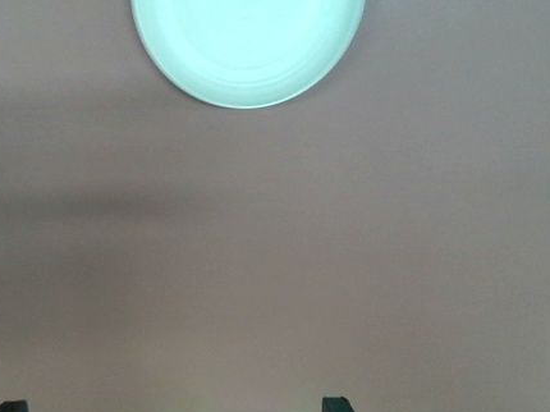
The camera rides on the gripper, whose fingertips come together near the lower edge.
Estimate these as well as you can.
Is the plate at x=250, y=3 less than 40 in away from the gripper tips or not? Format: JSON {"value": true}
